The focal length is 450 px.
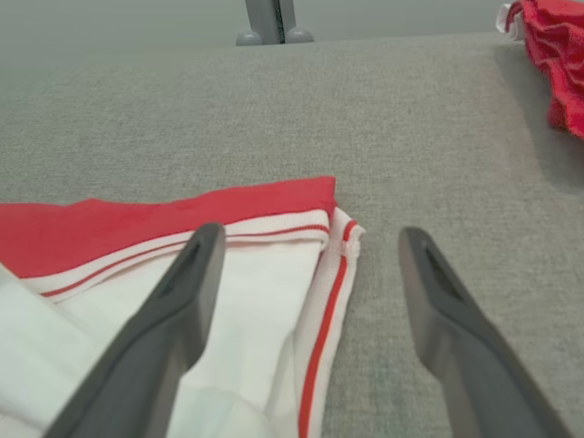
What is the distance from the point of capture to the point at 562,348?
14.3 cm

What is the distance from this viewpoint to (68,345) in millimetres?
141

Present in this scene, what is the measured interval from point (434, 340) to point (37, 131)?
276mm

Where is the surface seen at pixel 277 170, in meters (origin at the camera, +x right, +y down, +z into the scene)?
(-0.007, -0.024, 0.219)

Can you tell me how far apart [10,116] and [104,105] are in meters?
0.065

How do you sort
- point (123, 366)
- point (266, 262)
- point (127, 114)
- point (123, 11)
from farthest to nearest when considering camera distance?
point (123, 11) > point (127, 114) > point (266, 262) > point (123, 366)

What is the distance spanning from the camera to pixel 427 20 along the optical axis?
1.872ft

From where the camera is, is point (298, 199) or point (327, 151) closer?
point (298, 199)

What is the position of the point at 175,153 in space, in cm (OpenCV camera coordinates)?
(-6.2, -3.5, 23.9)

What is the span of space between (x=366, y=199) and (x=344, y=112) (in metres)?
0.072

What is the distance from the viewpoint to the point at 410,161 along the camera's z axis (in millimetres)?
212

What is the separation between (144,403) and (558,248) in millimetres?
163

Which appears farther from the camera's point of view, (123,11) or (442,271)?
(123,11)

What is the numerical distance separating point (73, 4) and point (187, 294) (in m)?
0.683

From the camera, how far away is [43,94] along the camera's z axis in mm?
320

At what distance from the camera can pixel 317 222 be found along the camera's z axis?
0.536 feet

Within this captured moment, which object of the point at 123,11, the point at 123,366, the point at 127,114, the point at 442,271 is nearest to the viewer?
the point at 123,366

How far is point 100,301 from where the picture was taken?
16.3 cm

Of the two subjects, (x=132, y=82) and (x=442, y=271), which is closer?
(x=442, y=271)

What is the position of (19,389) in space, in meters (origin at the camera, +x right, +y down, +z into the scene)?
(-0.079, 0.050, 0.133)

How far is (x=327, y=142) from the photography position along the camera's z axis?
0.757ft

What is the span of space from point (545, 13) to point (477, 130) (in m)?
0.071

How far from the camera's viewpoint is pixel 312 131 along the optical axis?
0.787 ft
